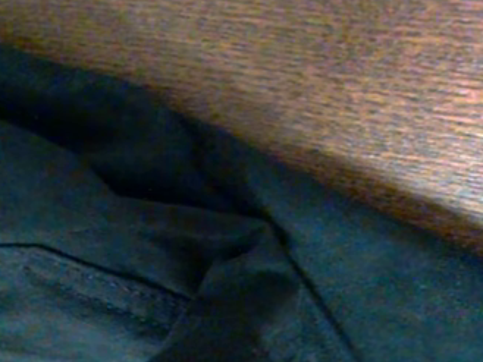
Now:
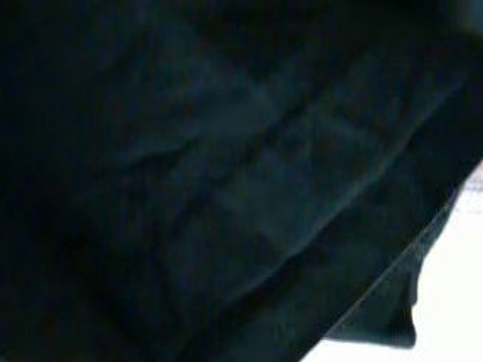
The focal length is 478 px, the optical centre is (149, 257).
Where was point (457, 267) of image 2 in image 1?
out of view
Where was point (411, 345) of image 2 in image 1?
out of view
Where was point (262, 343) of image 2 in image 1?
out of view
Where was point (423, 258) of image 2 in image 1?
out of view
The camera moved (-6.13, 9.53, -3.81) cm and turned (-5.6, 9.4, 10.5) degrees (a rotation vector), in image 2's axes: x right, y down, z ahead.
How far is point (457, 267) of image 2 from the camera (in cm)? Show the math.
In image 1: out of view, so can't triangulate
Depth: about 20.5 cm
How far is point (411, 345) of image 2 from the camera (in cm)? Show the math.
In image 1: out of view, so can't triangulate
Depth: about 22.3 cm
